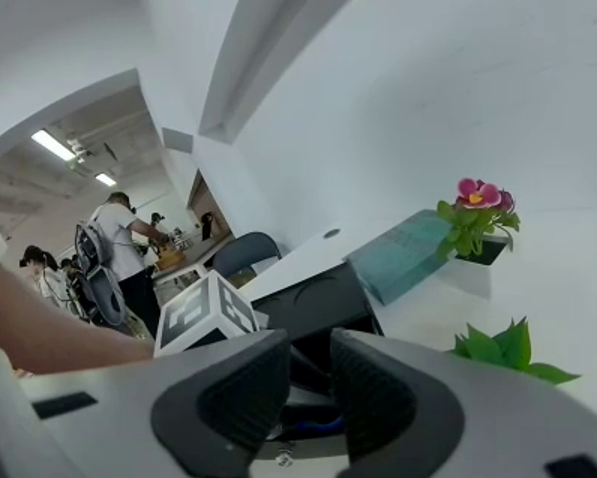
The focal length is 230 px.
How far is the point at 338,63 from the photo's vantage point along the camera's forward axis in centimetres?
47.2

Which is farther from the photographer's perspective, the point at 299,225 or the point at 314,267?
the point at 299,225

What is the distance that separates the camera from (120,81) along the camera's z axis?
105.5 centimetres

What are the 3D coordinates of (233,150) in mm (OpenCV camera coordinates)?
(-400, -533, 1290)

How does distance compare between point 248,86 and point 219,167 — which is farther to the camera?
point 219,167

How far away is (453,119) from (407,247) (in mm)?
278

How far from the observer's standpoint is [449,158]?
0.411 metres

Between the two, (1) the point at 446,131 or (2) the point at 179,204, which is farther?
(2) the point at 179,204

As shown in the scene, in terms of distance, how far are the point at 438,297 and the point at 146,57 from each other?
183.6 cm

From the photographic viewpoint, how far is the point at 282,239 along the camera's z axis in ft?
4.727

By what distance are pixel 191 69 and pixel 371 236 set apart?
40.72 inches

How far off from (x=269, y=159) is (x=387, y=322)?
0.907 meters

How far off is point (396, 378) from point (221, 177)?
1.383 m

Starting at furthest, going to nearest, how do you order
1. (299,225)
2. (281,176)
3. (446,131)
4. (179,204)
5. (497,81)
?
(179,204), (299,225), (281,176), (446,131), (497,81)

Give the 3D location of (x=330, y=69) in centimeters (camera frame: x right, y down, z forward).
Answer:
(8.2, -44.3, 49.9)

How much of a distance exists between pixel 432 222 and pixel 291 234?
0.913 metres

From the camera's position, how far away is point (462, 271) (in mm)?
268

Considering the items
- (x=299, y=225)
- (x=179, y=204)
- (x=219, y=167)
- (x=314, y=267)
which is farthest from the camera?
(x=179, y=204)

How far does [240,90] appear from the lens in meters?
0.871

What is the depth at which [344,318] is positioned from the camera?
28.0 cm

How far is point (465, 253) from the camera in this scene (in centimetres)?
23.3

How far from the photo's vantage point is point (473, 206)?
23.4 centimetres

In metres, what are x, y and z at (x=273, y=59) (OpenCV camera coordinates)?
(-0.087, -0.592, 0.618)
